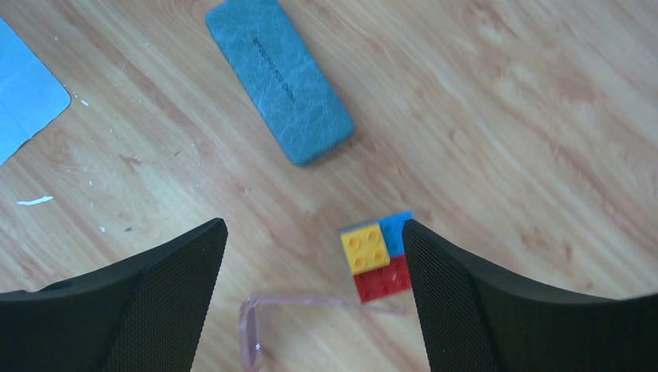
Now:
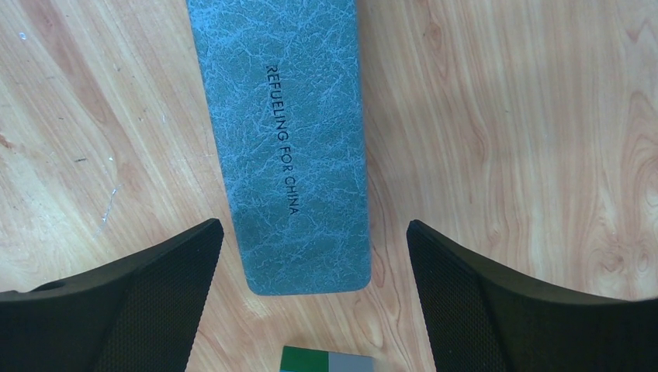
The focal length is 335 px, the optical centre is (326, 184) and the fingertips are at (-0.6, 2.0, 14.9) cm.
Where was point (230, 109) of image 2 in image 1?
[244, 66]
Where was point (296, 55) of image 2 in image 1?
[263, 30]
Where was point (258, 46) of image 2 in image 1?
[245, 34]
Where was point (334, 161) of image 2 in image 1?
[301, 66]
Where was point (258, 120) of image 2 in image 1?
[258, 64]
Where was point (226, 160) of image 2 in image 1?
[251, 89]
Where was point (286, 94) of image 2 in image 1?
[265, 47]
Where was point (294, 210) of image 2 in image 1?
[293, 99]
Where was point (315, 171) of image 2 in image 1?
[294, 75]
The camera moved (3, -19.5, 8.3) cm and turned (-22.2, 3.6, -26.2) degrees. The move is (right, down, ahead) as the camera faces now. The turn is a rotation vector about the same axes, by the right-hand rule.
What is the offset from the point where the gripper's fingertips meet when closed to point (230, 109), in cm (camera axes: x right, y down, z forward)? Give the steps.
Match in image 1: (244, 66)
Lens distortion: small
Without the rotation = (244, 66) rotated by (22.2, -3.6, 26.2) degrees = (310, -153)
Disparity in y = -153 − 109 = -262 px
Pixels from centre = -153 − 184 = -337 px
Depth = (focal length × move down − pixels from centre × move ahead) ÷ disparity = (335 × (-19.5) − (-337) × 8.3) ÷ (-262) = (-6532.5 − (-2797.1)) ÷ (-262) = -3735.4 ÷ (-262) = 14.3 cm
Right of the camera = (x − centre x) × depth ÷ focal length = (230 − 326) × 14.3 ÷ 335 = -4.1 cm
Down from the camera = (y − centre y) × depth ÷ focal length = (109 − 184) × 14.3 ÷ 335 = -3.2 cm
From the fingertips = (right, down, depth) − fingertips = (-4.1, -3.2, 14.3) − (-0.6, 2.0, 14.9) = (-3.5, -5.2, -0.6) cm
If I closed now, would that point be between the fingertips? no
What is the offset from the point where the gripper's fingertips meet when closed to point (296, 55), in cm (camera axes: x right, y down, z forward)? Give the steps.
Match in image 1: (263, 30)
Lens distortion: small
Without the rotation = (263, 30) rotated by (22.2, -3.6, 26.2) degrees = (354, -196)
Disparity in y = -196 − 55 = -251 px
Pixels from centre = -196 − 184 = -380 px
Depth = (focal length × move down − pixels from centre × move ahead) ÷ disparity = (335 × (-19.5) − (-380) × 8.3) ÷ (-251) = (-6532.5 − (-3154)) ÷ (-251) = -3378.5 ÷ (-251) = 13.5 cm
Right of the camera = (x − centre x) × depth ÷ focal length = (296 − 326) × 13.5 ÷ 335 = -1.2 cm
Down from the camera = (y − centre y) × depth ÷ focal length = (55 − 184) × 13.5 ÷ 335 = -5.2 cm
From the fingertips = (right, down, depth) − fingertips = (-1.2, -5.2, 13.5) − (-0.6, 2.0, 14.9) = (-0.6, -7.2, -1.4) cm
If I closed now, would that point be between the fingertips? no
